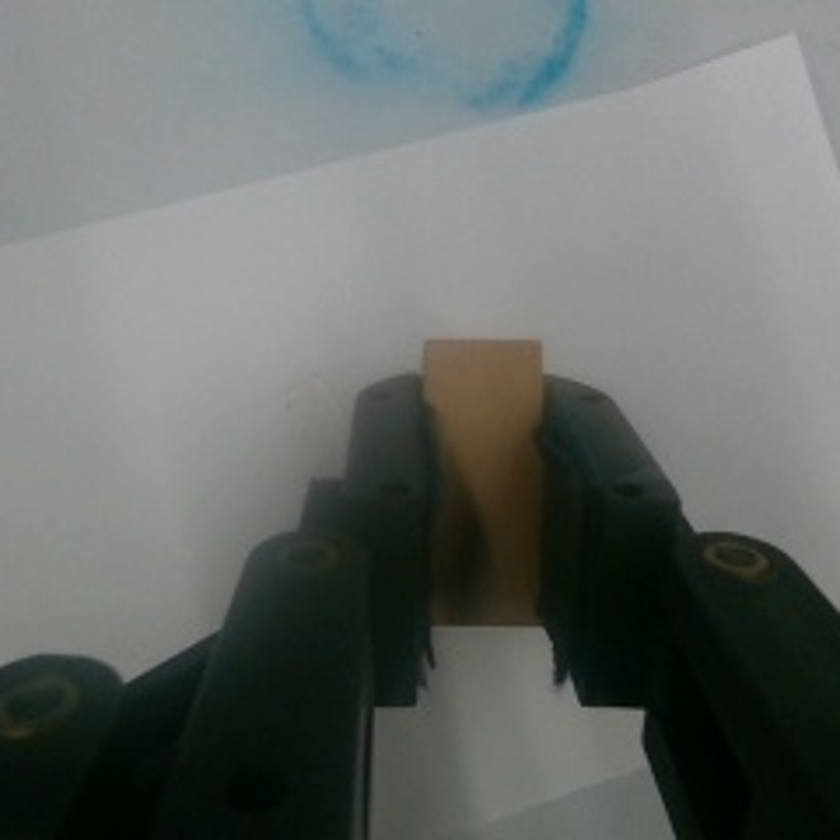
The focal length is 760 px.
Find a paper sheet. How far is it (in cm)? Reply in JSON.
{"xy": [145, 351], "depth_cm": 11.4}
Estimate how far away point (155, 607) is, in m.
0.110
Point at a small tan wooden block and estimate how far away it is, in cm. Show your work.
Pixel: (481, 376)
Opposite edges: (483, 341), (483, 624)
Size in pixels = 624 - 341 = 283 px
Real size ≈ 3.6 cm
Distance from the camera = focal length * real size / size in pixels = 760 * 3.6 / 283 = 9.7 cm
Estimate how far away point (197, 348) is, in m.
0.115
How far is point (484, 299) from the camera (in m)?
0.119
